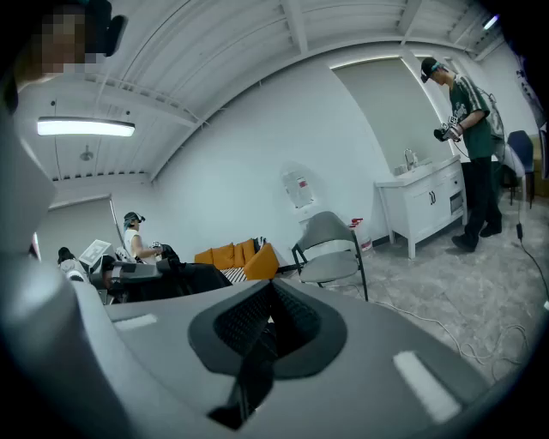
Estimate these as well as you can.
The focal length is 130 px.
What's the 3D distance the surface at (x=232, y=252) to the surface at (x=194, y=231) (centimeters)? 103.4 cm
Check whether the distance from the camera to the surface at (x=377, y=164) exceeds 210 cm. no
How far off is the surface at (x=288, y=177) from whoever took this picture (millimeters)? 1475 mm
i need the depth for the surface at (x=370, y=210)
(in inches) 57.4 in
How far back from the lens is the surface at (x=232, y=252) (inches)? 79.9 in
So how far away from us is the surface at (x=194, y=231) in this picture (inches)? 94.3 in
